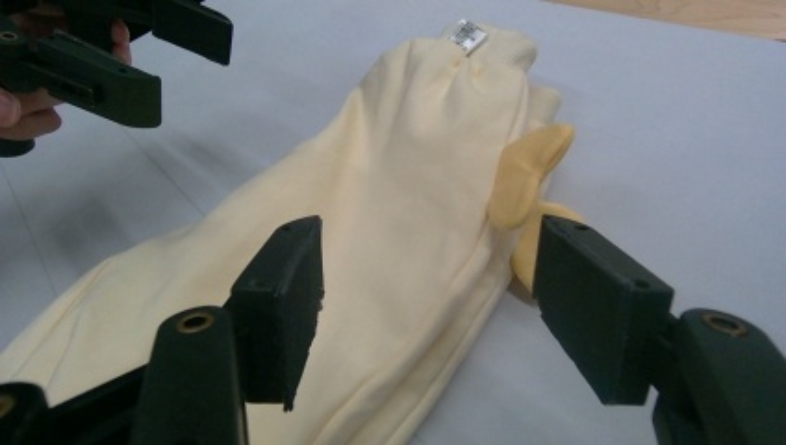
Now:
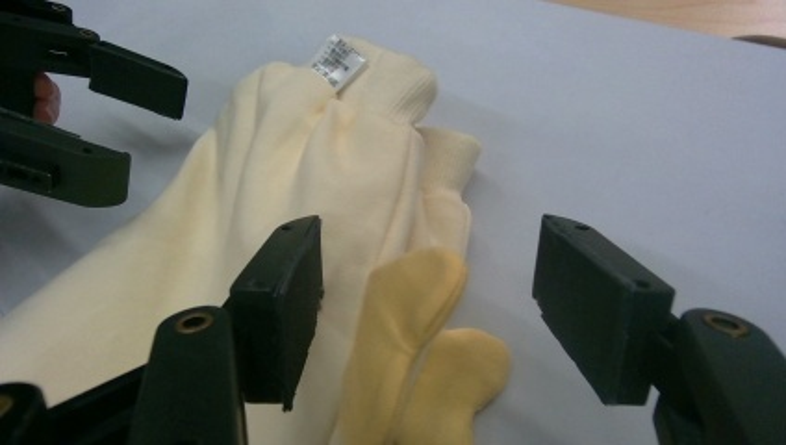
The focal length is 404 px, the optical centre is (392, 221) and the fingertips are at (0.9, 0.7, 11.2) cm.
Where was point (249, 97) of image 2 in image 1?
[399, 61]
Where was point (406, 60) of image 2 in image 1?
[516, 34]
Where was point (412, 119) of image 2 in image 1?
[523, 68]
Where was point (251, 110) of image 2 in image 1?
[400, 69]
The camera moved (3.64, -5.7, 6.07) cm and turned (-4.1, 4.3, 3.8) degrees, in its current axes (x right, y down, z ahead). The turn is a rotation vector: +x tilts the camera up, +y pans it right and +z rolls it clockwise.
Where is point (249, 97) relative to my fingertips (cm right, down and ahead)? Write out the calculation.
In image 1: (399, 61)
Lens distortion: small
With the camera's turn undone = (399, 61) rotated by (4.1, -4.3, -3.8) degrees = (356, 27)
Disparity in x = 356 − 249 = 107 px
Pixels from centre = 356 − 392 = -36 px
Depth = (focal length × move right − pixels from centre × move ahead) / disparity = (404 × 3.64 − (-36) × 6.07) / 107 = (1470.56 − (-218.52)) / 107 = 1689.08 / 107 = 15.8 cm
Right of the camera = (x − centre x) × depth / focal length = (249 − 392) × 15.8 / 404 = -5.6 cm
Down from the camera = (y − centre y) × depth / focal length = (97 − 221) × 15.8 / 404 = -4.8 cm
Offset = (right, down, depth) − fingertips = (-5.6, -4.8, 15.8) − (0.9, 0.7, 11.2) = (-6.5, -5.5, 4.6) cm
Is that point where the fingertips would close? no
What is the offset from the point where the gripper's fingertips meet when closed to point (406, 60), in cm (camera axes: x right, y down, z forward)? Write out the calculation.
In image 1: (516, 34)
Lens distortion: small
With the camera's turn undone = (516, 34) rotated by (4.1, -4.3, -3.8) degrees = (474, -5)
Disparity in x = 474 − 406 = 68 px
Pixels from centre = 474 − 392 = 82 px
Depth = (focal length × move right − pixels from centre × move ahead) / disparity = (404 × 3.64 − 82 × 6.07) / 68 = (1470.56 − 497.74) / 68 = 972.82 / 68 = 14.3 cm
Right of the camera = (x − centre x) × depth / focal length = (406 − 392) × 14.3 / 404 = 0.5 cm
Down from the camera = (y − centre y) × depth / focal length = (60 − 221) × 14.3 / 404 = -5.7 cm
Offset = (right, down, depth) − fingertips = (0.5, -5.7, 14.3) − (0.9, 0.7, 11.2) = (-0.4, -6.4, 3.1) cm
Is that point where the fingertips would close? no
